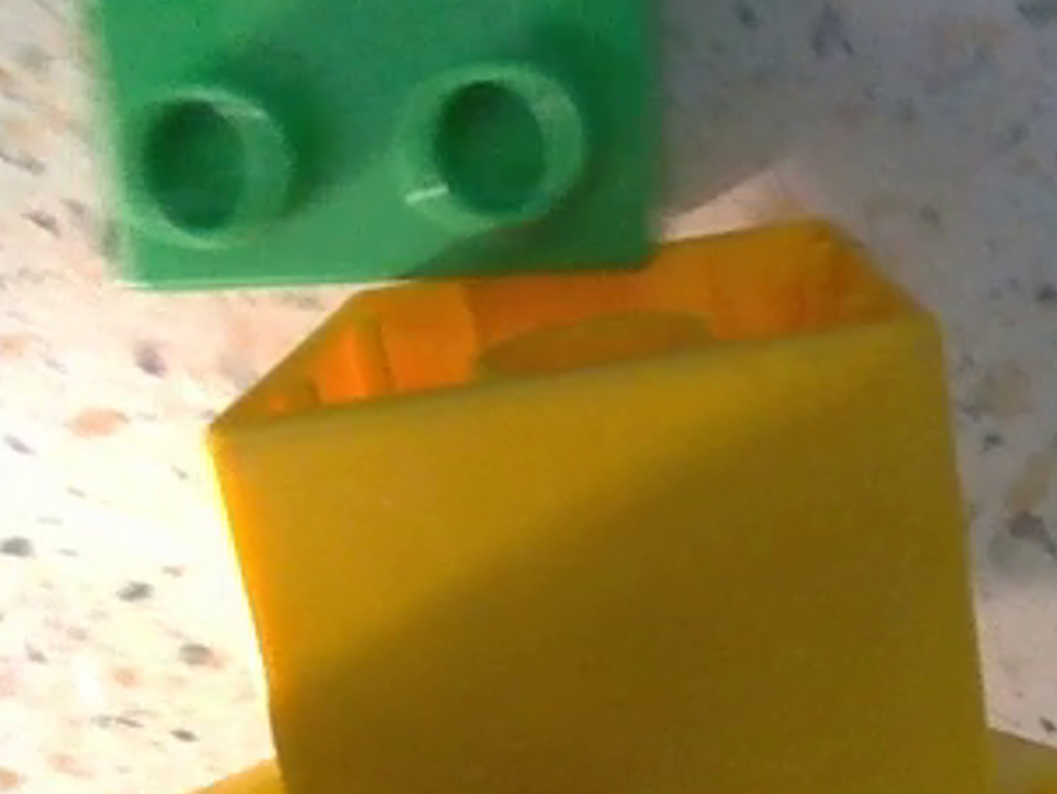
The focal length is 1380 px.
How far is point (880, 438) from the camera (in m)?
0.059
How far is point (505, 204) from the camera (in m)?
0.075
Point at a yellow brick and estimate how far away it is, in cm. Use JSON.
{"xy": [610, 596], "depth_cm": 6.0}
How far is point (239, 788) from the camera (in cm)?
8.0
